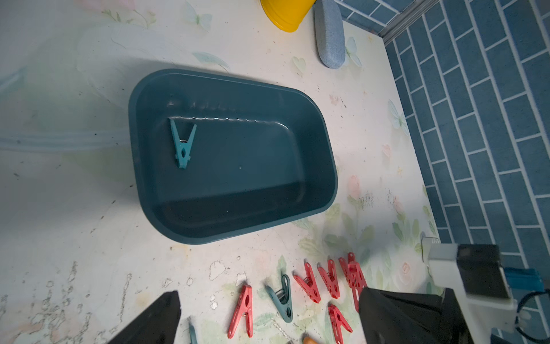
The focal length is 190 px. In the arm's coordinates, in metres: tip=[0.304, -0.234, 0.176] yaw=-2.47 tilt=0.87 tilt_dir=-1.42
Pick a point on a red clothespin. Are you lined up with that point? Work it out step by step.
Red clothespin: at (243, 310)
Where the gripper would land if lowered vertically: (200, 258)
Gap right in the image ~ 0.054 m
Gap up in the image ~ -0.058 m
Image right, in the arm's axes = (cos(yaw), sin(yaw)) = (cos(-2.47), sin(-2.47)) = (-0.783, -0.622)
Image up, in the arm's axes = (-sin(yaw), cos(yaw)) = (0.622, -0.783)
Move = gap right * image right + gap up * image up = 0.054 * (-0.783, -0.622) + (-0.058) * (0.622, -0.783) = (-0.078, 0.012) m
Target = tip + move = (0.304, -0.234) + (-0.078, 0.012) = (0.226, -0.222) m
Distance to move = sqrt((-0.078)**2 + 0.012**2) = 0.079 m
Lined up (within 0.02 m)? 0.079 >= 0.02, so no
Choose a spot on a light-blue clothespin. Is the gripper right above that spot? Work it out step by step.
Light-blue clothespin: at (182, 145)
Where the gripper would land if lowered vertically: (200, 258)
Gap right in the image ~ -0.036 m
Gap up in the image ~ 0.124 m
Image right, in the arm's axes = (cos(yaw), sin(yaw)) = (cos(-2.47), sin(-2.47)) = (-0.783, -0.622)
Image up, in the arm's axes = (-sin(yaw), cos(yaw)) = (0.622, -0.783)
Move = gap right * image right + gap up * image up = -0.036 * (-0.783, -0.622) + 0.124 * (0.622, -0.783) = (0.105, -0.075) m
Target = tip + move = (0.304, -0.234) + (0.105, -0.075) = (0.409, -0.309) m
Distance to move = sqrt(0.105**2 + (-0.075)**2) = 0.129 m
Lined up (within 0.02 m)? 0.129 >= 0.02, so no
